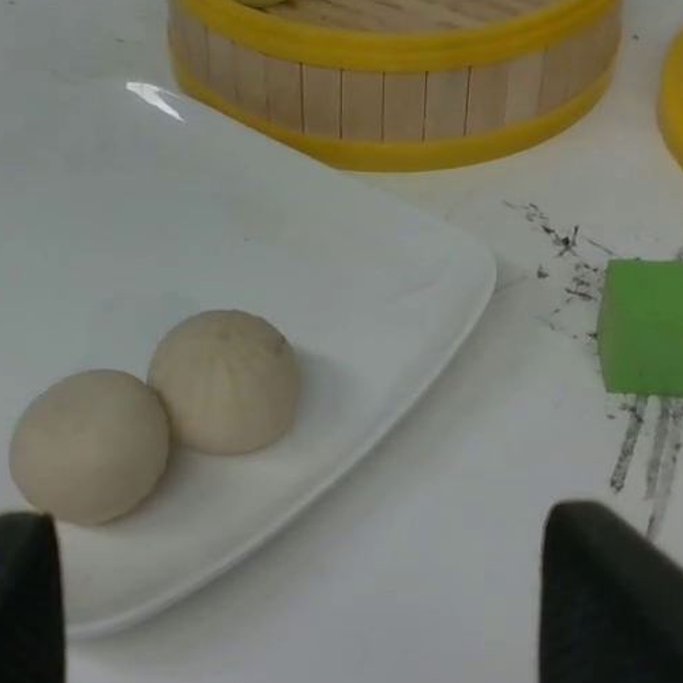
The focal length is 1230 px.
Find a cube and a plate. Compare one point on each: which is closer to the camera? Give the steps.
Cube: pixel (661, 319), depth ≈ 42.3 cm
Plate: pixel (134, 217), depth ≈ 52.9 cm
Comparison: 42.3 < 52.9
Closer to the camera: cube
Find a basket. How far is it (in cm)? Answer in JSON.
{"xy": [431, 60], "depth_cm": 51.4}
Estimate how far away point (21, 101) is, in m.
0.610
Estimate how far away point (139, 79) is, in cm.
57.0
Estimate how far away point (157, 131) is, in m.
0.566
